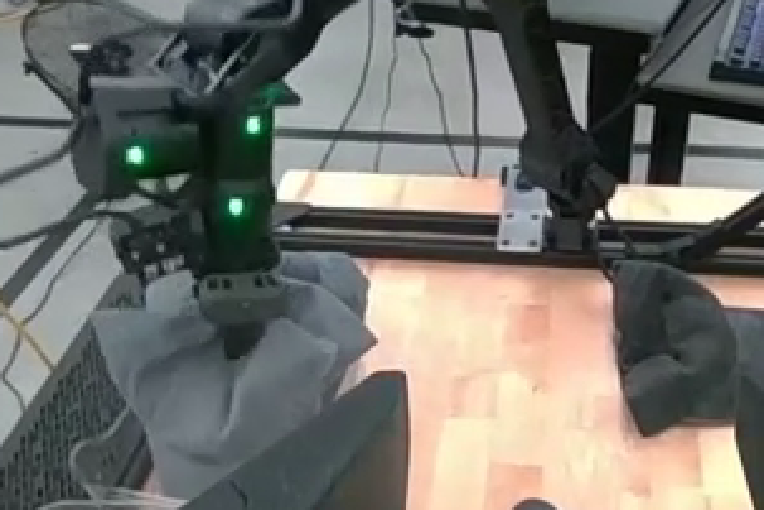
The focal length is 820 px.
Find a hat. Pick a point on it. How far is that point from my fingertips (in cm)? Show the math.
Where the fingertips would meet: at (564, 396), depth: about 11.0 cm
Hat: at (243, 385), depth: about 60.8 cm
Forward = object depth - fingertip depth = 60.8 - 11.0 = 49.8 cm
Right of the fingertips: about -19.3 cm
Down from the fingertips: about 7.9 cm
Straight-line distance = sqrt(forward^2 + right^2 + down^2) = sqrt(49.8^2 + (-19.3)^2 + 7.9^2) = 54.0 cm
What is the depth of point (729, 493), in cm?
71.0
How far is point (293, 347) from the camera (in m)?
0.62
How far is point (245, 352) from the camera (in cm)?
63.0
